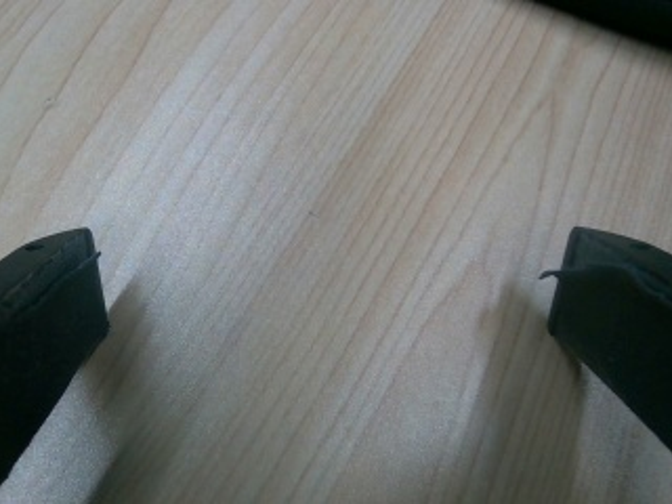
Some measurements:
Who is nearer to the camera, point (276, 400) or point (341, 93)?
(A) point (276, 400)
(B) point (341, 93)
Answer: (A) point (276, 400)
Which object, point (353, 143) or point (267, 475), has more distance to the camera?
(A) point (353, 143)
(B) point (267, 475)
Answer: (A) point (353, 143)
What's the distance between point (267, 475) and point (353, 143)?
(A) 5.2 centimetres
(B) 7.7 centimetres
(C) 11.5 centimetres
Answer: (B) 7.7 centimetres
I want the one farther from the camera, point (127, 446) or point (540, 292).
(A) point (540, 292)
(B) point (127, 446)
Answer: (A) point (540, 292)
Could you estimate how far point (263, 154) is from the camera?
(A) 17.7 centimetres
(B) 11.2 centimetres
Answer: (B) 11.2 centimetres
How much is the distance from point (276, 400) to point (341, 93)?
(A) 2.9 centimetres
(B) 7.9 centimetres
(C) 4.8 centimetres
Answer: (B) 7.9 centimetres
Point (263, 154) and point (540, 292): distance?
(A) 13.2 centimetres
(B) 3.8 centimetres
(C) 24.4 centimetres
(D) 7.1 centimetres
Answer: (D) 7.1 centimetres
